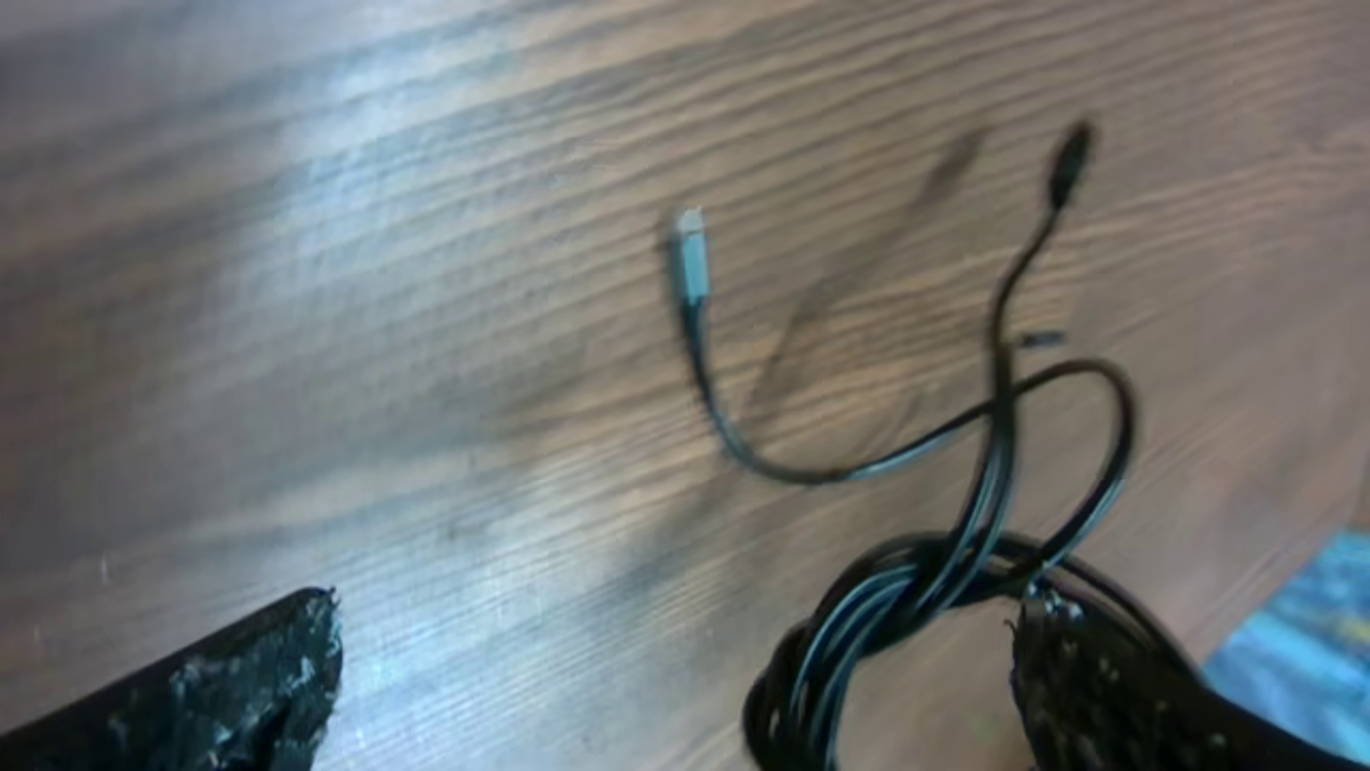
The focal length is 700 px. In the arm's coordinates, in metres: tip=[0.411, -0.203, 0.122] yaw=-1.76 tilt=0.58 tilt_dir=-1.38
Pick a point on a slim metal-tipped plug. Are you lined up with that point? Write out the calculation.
Slim metal-tipped plug: pixel (688, 228)
Spot straight below the gripper: (450, 405)
Gap right in the picture ≈ 0.079 m
Gap up in the picture ≈ 0.051 m
Picture right, in the arm's axes = (cos(yaw), sin(yaw)) = (cos(-1.76), sin(-1.76)) = (-0.188, -0.982)
Picture up, in the arm's axes = (-sin(yaw), cos(yaw)) = (0.982, -0.188)
Move = gap right × picture right + gap up × picture up = 0.079 × (-0.188, -0.982) + 0.051 × (0.982, -0.188) = (0.035, -0.087) m
Goal = tip + move = (0.411, -0.203) + (0.035, -0.087) = (0.446, -0.290) m
Distance to move = √(0.035² + (-0.087)²) = 0.094 m
Lined up (within 0.02 m)? 0.094 ≥ 0.02, so no
